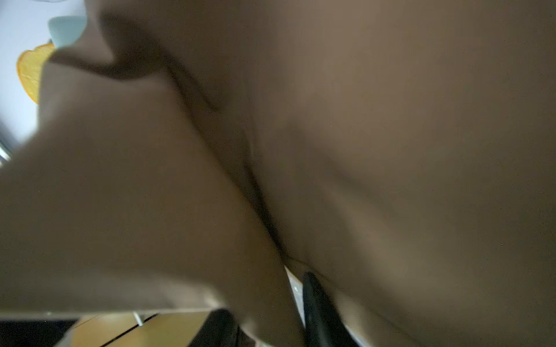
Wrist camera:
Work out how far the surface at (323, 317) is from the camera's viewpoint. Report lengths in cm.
6.6 cm from the camera.
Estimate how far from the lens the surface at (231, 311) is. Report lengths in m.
The camera is 0.069 m from the surface at (231, 311).
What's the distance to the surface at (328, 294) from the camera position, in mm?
Around 90 mm.
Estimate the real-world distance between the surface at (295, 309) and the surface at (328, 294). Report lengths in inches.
I'd say 0.7 in.
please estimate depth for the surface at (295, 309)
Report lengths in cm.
Roughly 8.4 cm from the viewpoint.
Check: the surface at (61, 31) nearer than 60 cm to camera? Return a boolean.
true
